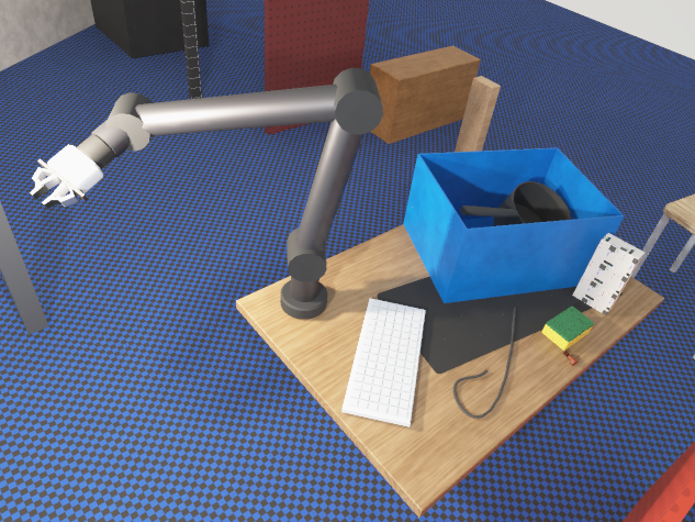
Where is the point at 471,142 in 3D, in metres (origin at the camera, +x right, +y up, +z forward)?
(0.561, 0.534, 2.478)

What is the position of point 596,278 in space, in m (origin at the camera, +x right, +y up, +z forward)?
(0.589, -0.042, 1.283)

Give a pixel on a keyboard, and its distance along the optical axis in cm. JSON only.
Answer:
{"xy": [385, 364], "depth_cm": 112.2}

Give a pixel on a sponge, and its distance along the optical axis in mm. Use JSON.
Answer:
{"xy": [568, 328], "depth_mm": 1217}

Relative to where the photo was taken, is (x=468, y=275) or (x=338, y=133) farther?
(x=468, y=275)

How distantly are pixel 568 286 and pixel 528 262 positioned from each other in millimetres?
181

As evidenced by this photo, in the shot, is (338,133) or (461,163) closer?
(338,133)

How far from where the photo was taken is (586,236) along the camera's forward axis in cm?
125.7

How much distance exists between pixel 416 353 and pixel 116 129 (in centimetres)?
72.6

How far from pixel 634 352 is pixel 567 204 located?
981mm

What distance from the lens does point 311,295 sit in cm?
119.6

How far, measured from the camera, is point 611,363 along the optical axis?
2.037 meters

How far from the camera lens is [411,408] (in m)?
1.049

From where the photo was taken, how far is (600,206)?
131.0 centimetres

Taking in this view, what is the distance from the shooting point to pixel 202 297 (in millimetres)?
2095

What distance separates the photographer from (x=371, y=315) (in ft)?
3.983

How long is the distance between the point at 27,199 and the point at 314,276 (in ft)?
6.047

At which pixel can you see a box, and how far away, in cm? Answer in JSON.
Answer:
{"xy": [607, 273], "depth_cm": 125.6}

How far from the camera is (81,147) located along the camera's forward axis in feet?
3.385

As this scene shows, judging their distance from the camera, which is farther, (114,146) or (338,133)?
(114,146)
